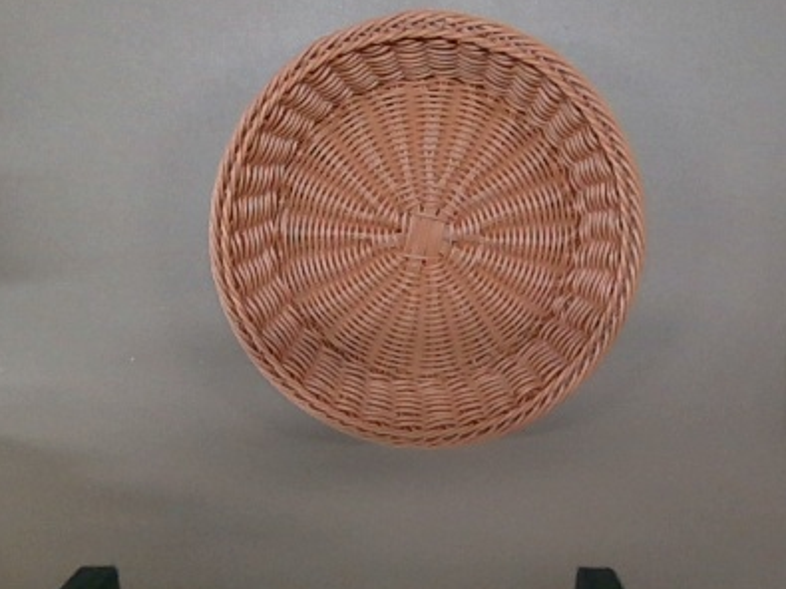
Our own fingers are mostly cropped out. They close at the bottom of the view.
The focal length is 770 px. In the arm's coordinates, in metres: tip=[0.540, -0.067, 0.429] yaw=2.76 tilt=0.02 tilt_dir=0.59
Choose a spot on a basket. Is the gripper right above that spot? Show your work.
Basket: pixel (424, 225)
Spot straight below the gripper: (398, 300)
Offset right in the picture ≈ 0.020 m
Offset up in the picture ≈ 0.055 m
Picture right, in the arm's axes = (cos(yaw), sin(yaw)) = (cos(2.76), sin(2.76)) = (-0.928, 0.372)
Picture up, in the arm's axes = (-sin(yaw), cos(yaw)) = (-0.372, -0.928)
Move = offset right × picture right + offset up × picture up = 0.020 × (-0.928, 0.372) + 0.055 × (-0.372, -0.928) = (-0.039, -0.044) m
Goal = tip + move = (0.540, -0.067) + (-0.039, -0.044) = (0.501, -0.111) m
Length of the move = √((-0.039)² + (-0.044)²) = 0.059 m
Lined up (within 0.02 m)? 0.059 ≥ 0.02, so no
